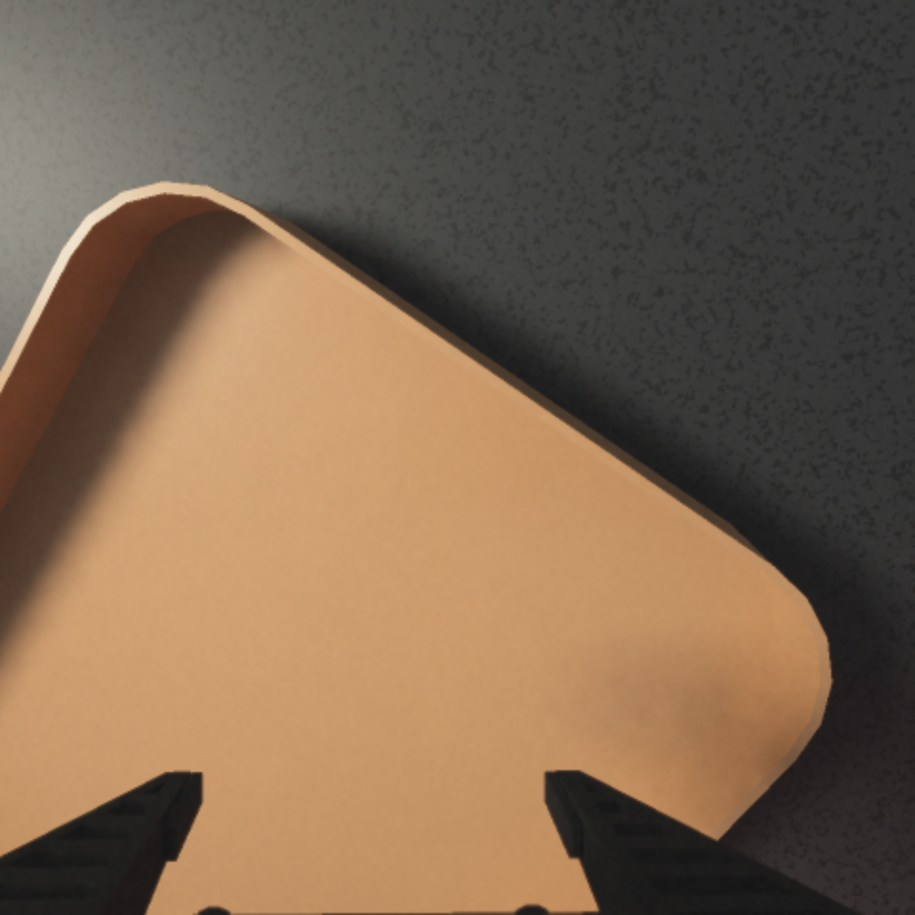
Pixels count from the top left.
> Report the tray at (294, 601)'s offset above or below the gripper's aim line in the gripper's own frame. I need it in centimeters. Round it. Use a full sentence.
To line the gripper up with the tray at (294, 601) in its own frame, it must move 1 centimeter up.
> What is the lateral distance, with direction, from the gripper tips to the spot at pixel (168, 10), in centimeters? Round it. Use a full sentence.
Lining my fingers up with the spot at pixel (168, 10) takes a sideways move of 6 centimeters to the left.
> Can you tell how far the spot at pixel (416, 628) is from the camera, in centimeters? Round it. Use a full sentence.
The spot at pixel (416, 628) has a depth from the camera of 23 centimeters.
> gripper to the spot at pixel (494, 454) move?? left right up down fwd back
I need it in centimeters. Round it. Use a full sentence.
Your fingertips get to the spot at pixel (494, 454) if you move the hand 4 centimeters to the right, 6 centimeters up and 8 centimeters forward.
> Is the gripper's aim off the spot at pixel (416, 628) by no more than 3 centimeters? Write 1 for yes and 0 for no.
1
